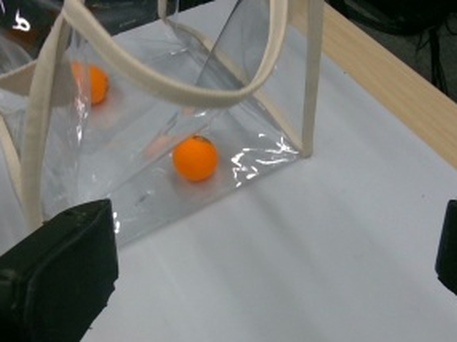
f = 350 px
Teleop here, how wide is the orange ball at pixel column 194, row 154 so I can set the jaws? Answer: 3.9cm, roughly.
